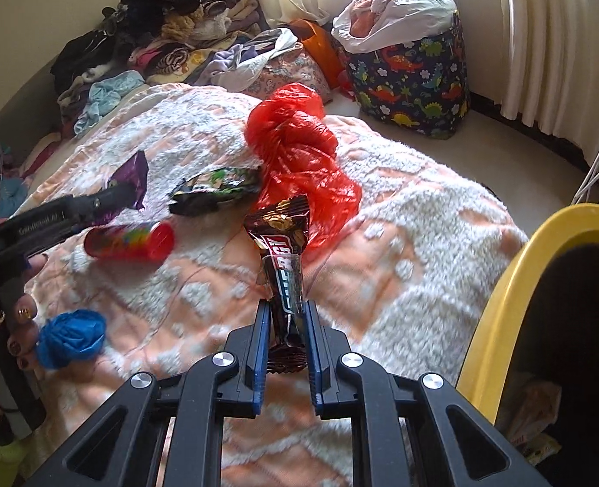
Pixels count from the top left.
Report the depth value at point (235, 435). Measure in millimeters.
Roughly 108 mm from the viewpoint.

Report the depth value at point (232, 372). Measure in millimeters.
Roughly 75 mm from the viewpoint.

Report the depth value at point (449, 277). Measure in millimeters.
Roughly 133 mm from the viewpoint.

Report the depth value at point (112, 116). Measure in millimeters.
Roughly 783 mm from the viewpoint.

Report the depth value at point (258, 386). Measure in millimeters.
Roughly 71 mm from the viewpoint.

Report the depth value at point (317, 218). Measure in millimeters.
Roughly 149 mm from the viewpoint.

